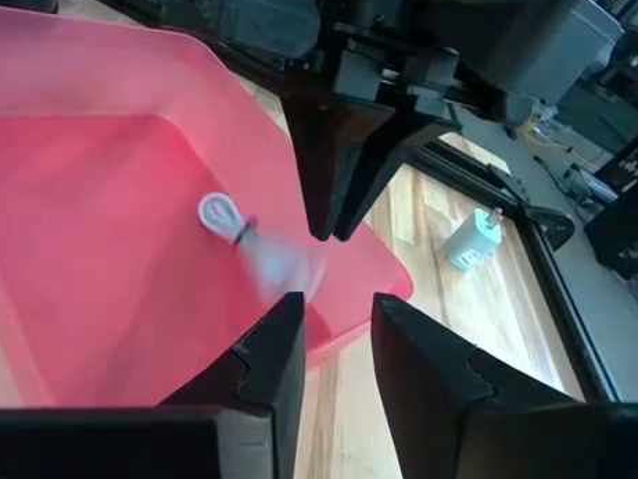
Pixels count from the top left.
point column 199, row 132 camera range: 348 mm
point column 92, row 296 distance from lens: 226 mm
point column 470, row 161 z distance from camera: 575 mm
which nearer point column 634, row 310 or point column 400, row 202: point column 400, row 202
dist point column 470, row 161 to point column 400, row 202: 171 mm
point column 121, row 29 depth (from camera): 293 mm
